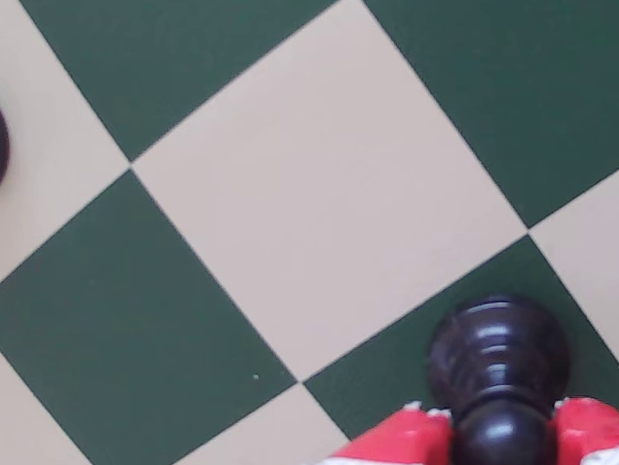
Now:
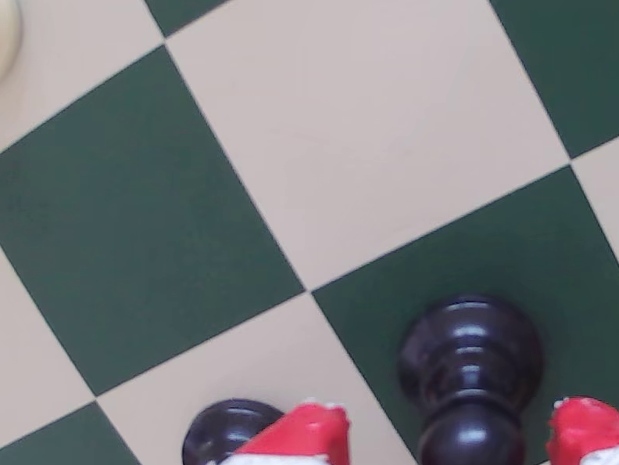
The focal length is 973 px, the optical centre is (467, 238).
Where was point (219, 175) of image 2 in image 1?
out of view
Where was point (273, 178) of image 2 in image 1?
out of view
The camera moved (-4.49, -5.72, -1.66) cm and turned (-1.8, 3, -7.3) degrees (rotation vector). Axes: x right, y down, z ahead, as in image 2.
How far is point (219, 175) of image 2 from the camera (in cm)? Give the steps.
Match in image 1: out of view, so can't triangulate
Depth by eye ≈ 11.7 cm
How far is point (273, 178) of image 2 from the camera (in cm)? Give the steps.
Match in image 1: out of view, so can't triangulate
Depth by eye ≈ 11.8 cm
